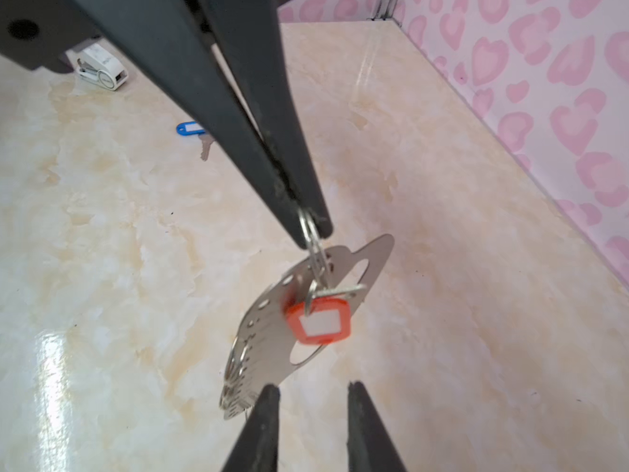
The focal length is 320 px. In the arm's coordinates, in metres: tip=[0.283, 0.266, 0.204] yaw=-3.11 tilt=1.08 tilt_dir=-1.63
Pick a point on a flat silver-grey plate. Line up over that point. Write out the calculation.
Flat silver-grey plate: pixel (274, 327)
Spot straight below the gripper: (270, 436)
Gap right in the image ≈ -0.010 m
Gap up in the image ≈ 0.024 m
Image right, in the arm's axes = (cos(yaw), sin(yaw)) = (cos(-3.11), sin(-3.11)) = (-1.000, -0.032)
Image up, in the arm's axes = (-sin(yaw), cos(yaw)) = (0.032, -1.000)
Move = gap right × image right + gap up × image up = -0.010 × (-1.000, -0.032) + 0.024 × (0.032, -1.000) = (0.011, -0.024) m
New position = tip + move = (0.283, 0.266) + (0.011, -0.024) = (0.294, 0.242) m
Distance to move = √(0.011² + (-0.024)²) = 0.026 m
Lined up already (within 0.02 m)? 0.026 ≥ 0.02, so no
